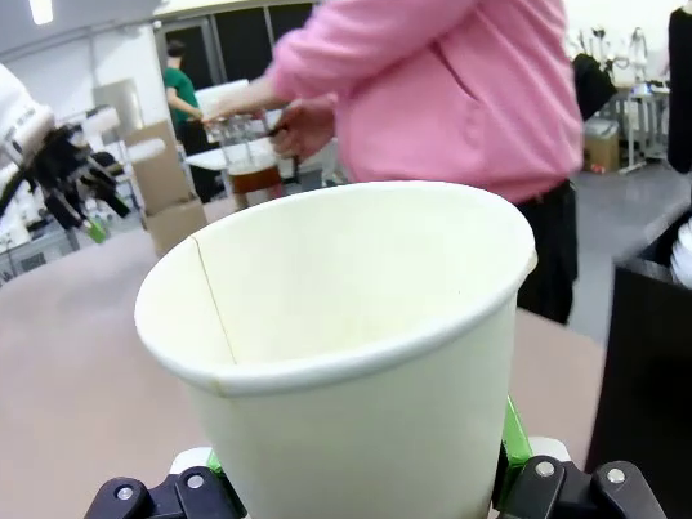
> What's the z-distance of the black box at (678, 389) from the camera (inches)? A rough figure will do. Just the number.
7
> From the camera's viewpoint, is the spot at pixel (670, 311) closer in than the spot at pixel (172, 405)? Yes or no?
yes
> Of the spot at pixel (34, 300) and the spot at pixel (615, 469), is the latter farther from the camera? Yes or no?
no
